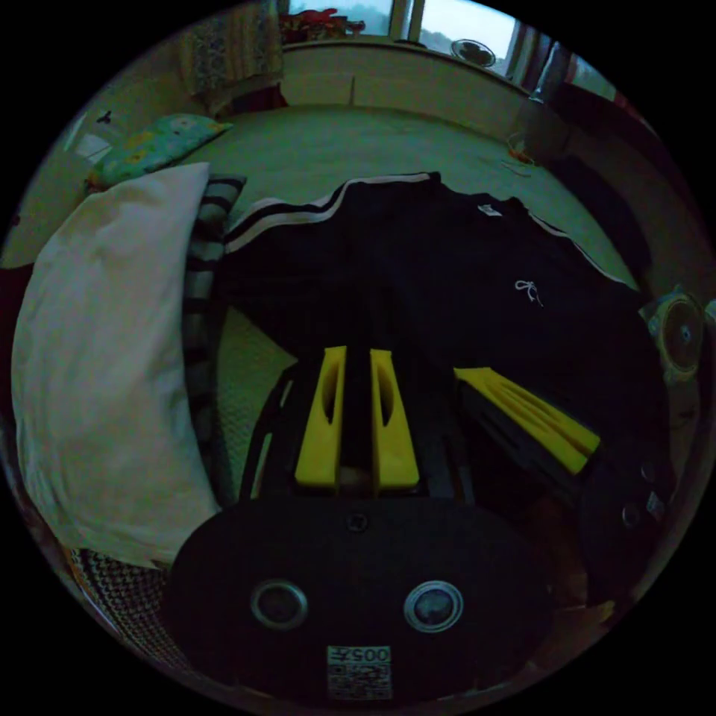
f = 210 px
<question>So which is further, pixel x=233, y=492 or pixel x=491, y=300? Reply in plain English.</question>
<answer>I'd go with pixel x=491, y=300.</answer>
<question>How far off is pixel x=326, y=222 from whoever took this picture (metres)? Reply in plain English.</question>
<answer>Looks like 0.225 meters.</answer>
<question>Answer this for the image: pixel x=189, y=331 closer to the camera than pixel x=489, y=308? Reply YES or NO.</question>
<answer>YES</answer>
<question>distance camera pixel x=374, y=266
In metres, please. Reply in plain English.</question>
<answer>Approximately 0.212 meters.</answer>
<question>Under 0.48 meters from the camera, pixel x=369, y=267? Reply YES or NO.</question>
<answer>YES</answer>
